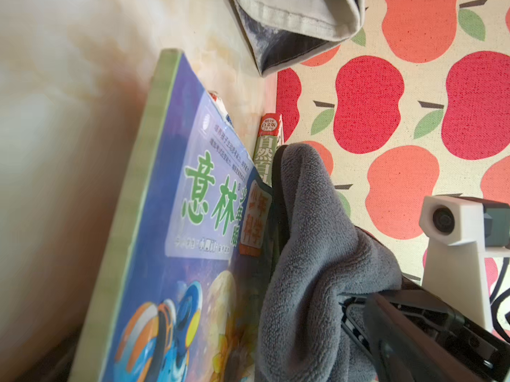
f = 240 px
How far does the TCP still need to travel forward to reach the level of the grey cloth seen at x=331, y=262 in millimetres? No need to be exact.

The grey cloth seen at x=331, y=262: 50 mm.

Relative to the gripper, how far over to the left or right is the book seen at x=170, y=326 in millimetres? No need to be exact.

Approximately 24 mm to the left.

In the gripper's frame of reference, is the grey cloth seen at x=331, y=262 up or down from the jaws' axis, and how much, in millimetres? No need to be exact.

Shift 32 mm down.

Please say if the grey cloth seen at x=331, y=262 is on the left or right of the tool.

That's right.

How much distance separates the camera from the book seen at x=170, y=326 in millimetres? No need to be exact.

Around 75 mm.

